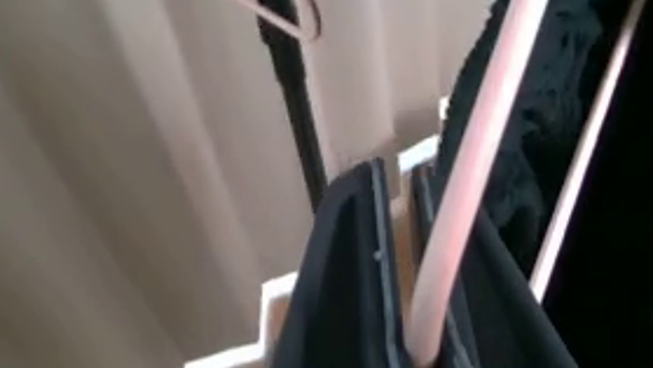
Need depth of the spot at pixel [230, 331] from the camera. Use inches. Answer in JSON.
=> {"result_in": 47.4}
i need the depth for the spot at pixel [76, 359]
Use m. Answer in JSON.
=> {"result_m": 0.956}
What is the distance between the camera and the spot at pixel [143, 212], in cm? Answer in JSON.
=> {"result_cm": 93.4}
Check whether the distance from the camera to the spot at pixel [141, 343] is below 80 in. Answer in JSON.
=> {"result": true}
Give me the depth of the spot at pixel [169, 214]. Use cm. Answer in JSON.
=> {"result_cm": 97.3}
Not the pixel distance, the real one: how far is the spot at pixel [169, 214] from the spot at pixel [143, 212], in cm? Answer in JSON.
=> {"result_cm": 4.5}
